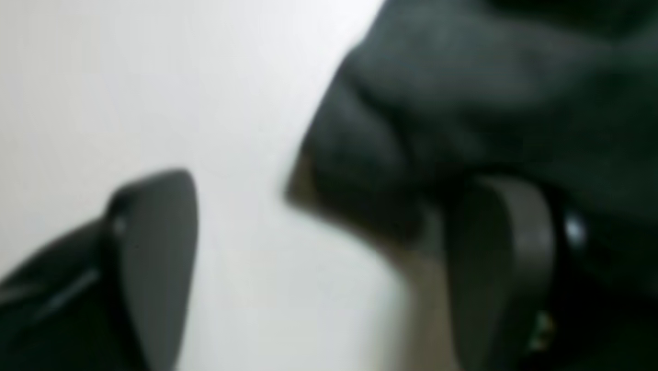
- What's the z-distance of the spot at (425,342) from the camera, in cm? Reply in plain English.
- It's about 12.3 centimeters away.
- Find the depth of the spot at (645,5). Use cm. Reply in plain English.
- Approximately 13.8 centimeters.
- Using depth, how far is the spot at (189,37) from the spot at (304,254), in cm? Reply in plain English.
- Just about 6.4 centimeters.
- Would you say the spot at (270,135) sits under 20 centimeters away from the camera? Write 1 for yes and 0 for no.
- 1
